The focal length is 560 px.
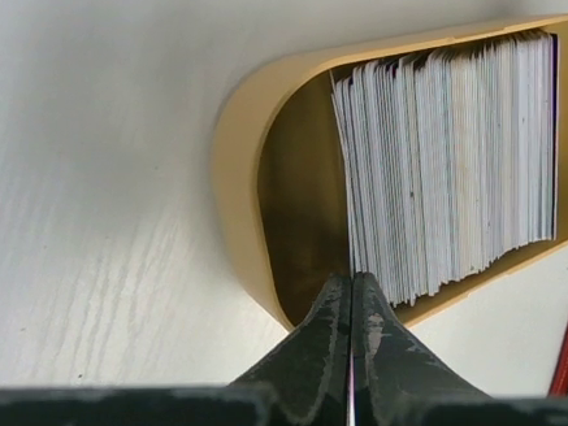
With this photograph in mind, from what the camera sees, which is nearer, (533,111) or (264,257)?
(264,257)

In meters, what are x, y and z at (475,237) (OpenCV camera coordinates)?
(0.075, 0.009, 0.214)

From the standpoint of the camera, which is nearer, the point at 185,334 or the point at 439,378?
the point at 439,378

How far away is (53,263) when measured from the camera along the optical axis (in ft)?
0.608

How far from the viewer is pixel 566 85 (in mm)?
259

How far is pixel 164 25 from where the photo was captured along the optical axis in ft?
0.603

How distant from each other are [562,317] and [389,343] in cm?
28.5

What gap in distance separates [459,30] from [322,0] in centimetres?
5.1

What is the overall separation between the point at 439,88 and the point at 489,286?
0.464 ft

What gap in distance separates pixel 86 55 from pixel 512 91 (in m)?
0.149

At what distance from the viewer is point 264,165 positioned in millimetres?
208

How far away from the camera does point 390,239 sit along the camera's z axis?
0.195m

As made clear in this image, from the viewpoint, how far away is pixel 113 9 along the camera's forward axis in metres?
0.176

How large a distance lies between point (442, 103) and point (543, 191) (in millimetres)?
70

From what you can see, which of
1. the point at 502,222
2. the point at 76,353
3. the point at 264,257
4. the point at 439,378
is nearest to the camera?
the point at 439,378

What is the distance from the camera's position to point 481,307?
0.952 feet

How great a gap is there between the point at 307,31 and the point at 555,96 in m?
0.103

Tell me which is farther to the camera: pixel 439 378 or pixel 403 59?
pixel 403 59

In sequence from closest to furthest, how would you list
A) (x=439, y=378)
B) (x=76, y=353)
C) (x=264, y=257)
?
(x=439, y=378) < (x=264, y=257) < (x=76, y=353)

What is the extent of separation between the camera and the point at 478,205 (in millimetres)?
211

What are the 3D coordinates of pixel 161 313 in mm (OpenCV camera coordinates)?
(-42, 36, 206)

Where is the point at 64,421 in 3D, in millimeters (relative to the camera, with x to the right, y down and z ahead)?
(-13, 12, 35)

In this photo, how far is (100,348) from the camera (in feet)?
0.651
